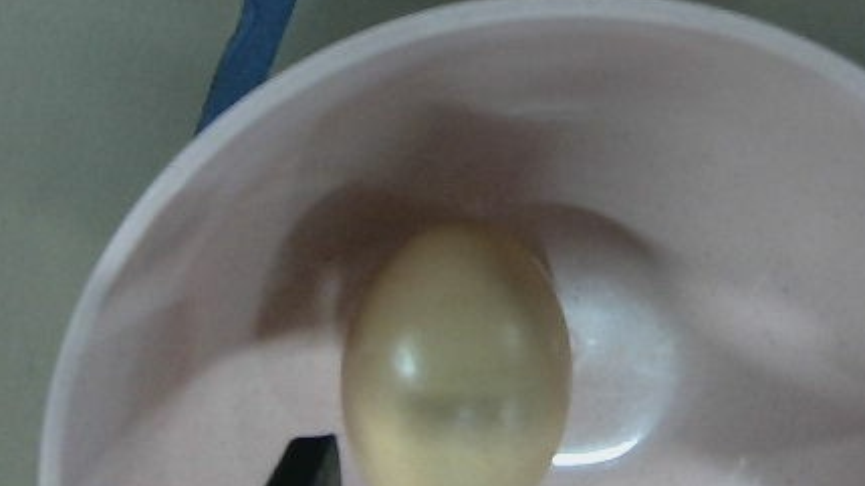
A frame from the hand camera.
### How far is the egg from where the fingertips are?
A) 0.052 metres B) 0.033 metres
B)

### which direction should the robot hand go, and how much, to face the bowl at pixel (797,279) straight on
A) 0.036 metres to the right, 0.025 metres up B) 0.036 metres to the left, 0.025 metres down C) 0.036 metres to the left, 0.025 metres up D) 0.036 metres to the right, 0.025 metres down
A)

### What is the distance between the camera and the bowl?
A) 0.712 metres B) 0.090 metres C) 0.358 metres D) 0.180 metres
D)

